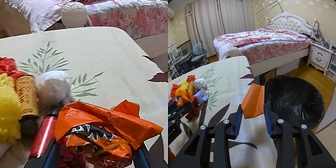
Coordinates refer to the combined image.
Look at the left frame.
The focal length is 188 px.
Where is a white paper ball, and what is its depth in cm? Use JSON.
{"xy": [53, 86], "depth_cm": 20.0}
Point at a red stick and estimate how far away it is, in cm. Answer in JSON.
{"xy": [44, 136], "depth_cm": 17.3}
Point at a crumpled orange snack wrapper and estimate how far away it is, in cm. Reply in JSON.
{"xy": [105, 131], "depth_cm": 10.4}
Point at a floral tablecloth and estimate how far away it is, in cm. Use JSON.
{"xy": [112, 52], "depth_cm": 34.7}
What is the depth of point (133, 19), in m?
0.822
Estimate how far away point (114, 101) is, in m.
0.248
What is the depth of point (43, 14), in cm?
63.5
